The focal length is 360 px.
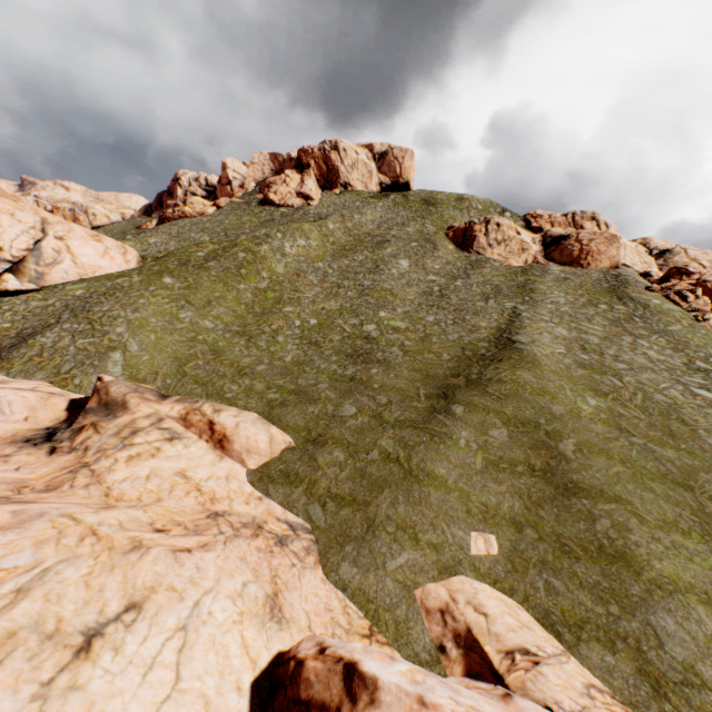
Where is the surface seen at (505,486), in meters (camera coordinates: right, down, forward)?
(6.87, 6.00, 16.34)

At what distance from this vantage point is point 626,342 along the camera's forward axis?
29859 millimetres

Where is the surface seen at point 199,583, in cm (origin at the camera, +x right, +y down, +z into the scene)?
(-364, 530, 830)

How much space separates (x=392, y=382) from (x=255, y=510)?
43.4ft

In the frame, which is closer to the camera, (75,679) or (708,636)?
(75,679)

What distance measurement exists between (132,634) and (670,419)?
26.9 m

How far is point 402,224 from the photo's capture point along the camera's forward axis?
63.4 metres

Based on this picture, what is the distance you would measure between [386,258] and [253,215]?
35.0m

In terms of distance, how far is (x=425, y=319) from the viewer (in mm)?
34906

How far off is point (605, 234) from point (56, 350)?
6111 centimetres

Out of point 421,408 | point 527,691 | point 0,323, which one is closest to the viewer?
point 527,691

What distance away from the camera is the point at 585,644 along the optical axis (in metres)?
10.6

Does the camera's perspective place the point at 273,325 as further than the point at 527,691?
Yes

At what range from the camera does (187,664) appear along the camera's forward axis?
7.11m

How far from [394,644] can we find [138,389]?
681 inches

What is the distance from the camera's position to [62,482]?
12680mm

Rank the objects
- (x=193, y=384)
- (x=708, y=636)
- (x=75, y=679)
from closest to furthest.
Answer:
(x=75, y=679) → (x=708, y=636) → (x=193, y=384)

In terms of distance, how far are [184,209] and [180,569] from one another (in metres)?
73.7

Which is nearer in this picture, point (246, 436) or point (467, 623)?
point (467, 623)

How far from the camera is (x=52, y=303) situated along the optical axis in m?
30.5

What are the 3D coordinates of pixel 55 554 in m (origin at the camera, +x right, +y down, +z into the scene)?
(-6.55, 4.32, 7.75)

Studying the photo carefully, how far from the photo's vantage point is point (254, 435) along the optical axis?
59.5 feet

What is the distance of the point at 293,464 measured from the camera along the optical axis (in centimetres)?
1784
